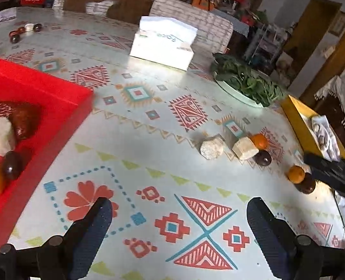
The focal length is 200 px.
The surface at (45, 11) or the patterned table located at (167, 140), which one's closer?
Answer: The patterned table located at (167, 140).
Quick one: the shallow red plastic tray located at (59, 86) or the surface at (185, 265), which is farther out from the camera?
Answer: The shallow red plastic tray located at (59, 86).
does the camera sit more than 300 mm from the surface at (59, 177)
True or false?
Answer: False.
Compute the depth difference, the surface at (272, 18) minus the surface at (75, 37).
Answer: Approximately 3143 mm.
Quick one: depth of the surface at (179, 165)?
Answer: Approximately 246 mm.
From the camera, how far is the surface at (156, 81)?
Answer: Approximately 369 mm.
